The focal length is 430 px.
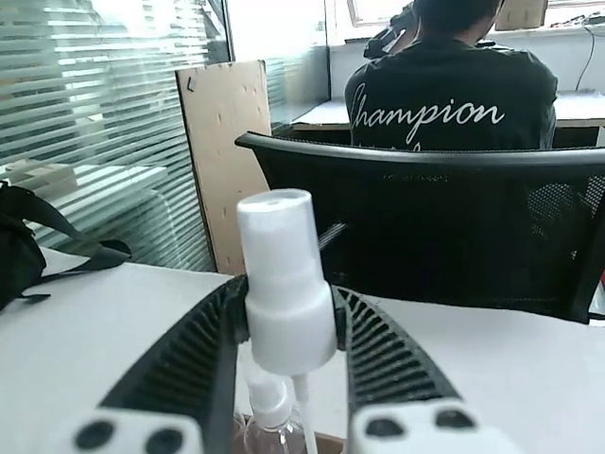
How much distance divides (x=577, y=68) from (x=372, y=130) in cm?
153.4

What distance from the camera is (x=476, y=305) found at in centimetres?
61.5

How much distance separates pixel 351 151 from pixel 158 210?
0.746m

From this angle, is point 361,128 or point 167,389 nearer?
point 167,389

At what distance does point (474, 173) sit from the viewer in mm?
469

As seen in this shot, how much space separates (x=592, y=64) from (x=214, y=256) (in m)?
1.779

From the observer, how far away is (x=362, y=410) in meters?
0.080

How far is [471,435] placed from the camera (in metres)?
0.073

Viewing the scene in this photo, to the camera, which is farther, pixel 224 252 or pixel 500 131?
pixel 224 252

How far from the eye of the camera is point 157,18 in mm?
1042

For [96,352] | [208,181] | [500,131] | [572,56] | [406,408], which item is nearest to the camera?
[406,408]

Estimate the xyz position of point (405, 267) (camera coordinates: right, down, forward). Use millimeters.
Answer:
(144, 59, 632)

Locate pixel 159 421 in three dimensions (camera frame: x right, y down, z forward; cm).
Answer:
(-2.5, 3.3, 7.2)

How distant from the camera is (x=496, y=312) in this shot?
528mm

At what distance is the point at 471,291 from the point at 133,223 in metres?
0.809

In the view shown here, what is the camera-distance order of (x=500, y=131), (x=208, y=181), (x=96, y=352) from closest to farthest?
(x=96, y=352)
(x=500, y=131)
(x=208, y=181)

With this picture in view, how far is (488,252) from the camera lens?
555 mm

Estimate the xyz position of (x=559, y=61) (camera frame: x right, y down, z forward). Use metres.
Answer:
(1.087, -0.720, 1.851)

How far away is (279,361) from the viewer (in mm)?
124

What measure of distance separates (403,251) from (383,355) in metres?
0.529

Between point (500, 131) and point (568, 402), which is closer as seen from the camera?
point (568, 402)

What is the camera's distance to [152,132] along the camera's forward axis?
42.46 inches

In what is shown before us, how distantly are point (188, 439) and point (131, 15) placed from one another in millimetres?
1103
